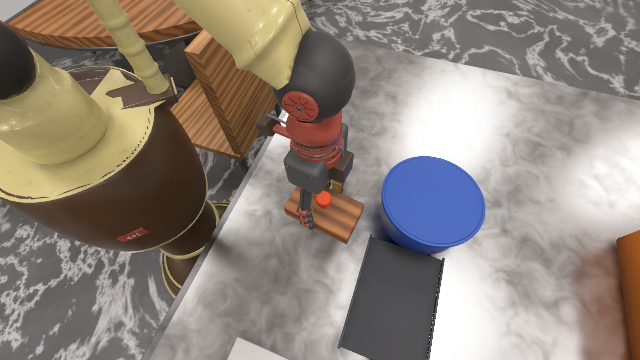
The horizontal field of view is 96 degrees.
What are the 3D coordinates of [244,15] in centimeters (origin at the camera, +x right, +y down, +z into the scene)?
(-5.5, -12.0, 21.1)

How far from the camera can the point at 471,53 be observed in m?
2.329

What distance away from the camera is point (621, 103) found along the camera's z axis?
0.816m

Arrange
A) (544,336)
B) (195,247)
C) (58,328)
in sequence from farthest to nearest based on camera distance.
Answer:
(58,328), (195,247), (544,336)

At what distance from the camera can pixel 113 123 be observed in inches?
23.89

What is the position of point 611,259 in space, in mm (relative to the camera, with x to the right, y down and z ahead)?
(609, 166, 602)

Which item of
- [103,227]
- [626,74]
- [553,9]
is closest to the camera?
[103,227]

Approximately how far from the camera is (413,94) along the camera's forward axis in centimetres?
85.1

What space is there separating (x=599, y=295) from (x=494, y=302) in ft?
0.685

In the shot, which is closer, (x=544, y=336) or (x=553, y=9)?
(x=544, y=336)

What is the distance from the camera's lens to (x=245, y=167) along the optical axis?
55.04 inches

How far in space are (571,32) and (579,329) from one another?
115.42 inches

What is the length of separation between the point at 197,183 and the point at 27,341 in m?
1.423

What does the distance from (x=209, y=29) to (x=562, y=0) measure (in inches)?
146.29

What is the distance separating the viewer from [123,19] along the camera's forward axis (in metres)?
0.516

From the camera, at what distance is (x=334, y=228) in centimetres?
50.3

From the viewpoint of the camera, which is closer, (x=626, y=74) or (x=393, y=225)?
(x=393, y=225)

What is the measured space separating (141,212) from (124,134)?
0.569ft

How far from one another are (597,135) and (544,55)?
2058 millimetres

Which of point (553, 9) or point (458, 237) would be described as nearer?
point (458, 237)

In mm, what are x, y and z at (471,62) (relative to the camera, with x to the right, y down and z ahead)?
(1196, -928, 2275)

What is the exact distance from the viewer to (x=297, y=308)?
569 mm

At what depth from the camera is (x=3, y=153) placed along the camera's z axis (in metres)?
0.578
